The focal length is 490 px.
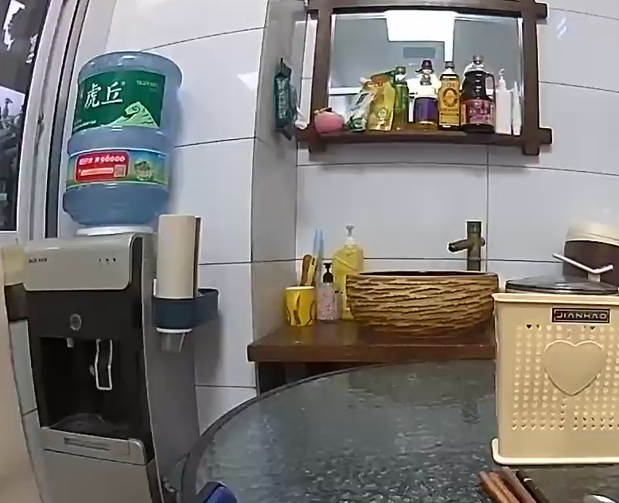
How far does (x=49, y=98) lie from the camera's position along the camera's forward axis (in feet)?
3.62

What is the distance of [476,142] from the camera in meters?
1.38

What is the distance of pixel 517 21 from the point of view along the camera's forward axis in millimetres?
1416

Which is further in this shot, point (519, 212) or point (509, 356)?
point (519, 212)

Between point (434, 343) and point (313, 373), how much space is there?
28.6 cm

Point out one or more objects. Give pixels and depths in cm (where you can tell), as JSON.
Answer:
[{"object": "round glass table", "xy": [358, 492]}, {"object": "sink counter", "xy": [374, 341], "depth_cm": 107.9}, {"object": "cream perforated utensil holder", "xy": [569, 384], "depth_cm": 37.2}, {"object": "water dispenser", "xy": [99, 348]}]

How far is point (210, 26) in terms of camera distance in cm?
120.4

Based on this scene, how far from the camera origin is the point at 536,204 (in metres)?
1.40

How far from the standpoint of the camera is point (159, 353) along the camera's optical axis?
3.321 ft

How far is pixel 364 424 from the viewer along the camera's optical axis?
539 millimetres

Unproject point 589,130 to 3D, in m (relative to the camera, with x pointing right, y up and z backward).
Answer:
(0.870, 0.432, -1.366)

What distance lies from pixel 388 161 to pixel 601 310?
3.898 ft

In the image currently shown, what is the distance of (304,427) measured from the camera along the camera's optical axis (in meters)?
0.54

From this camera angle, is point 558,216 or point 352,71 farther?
point 352,71

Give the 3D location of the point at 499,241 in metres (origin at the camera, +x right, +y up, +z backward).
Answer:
(0.577, 0.040, -1.424)

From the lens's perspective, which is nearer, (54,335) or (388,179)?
(54,335)

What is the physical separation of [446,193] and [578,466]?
1175 mm

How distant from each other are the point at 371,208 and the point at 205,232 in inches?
21.84
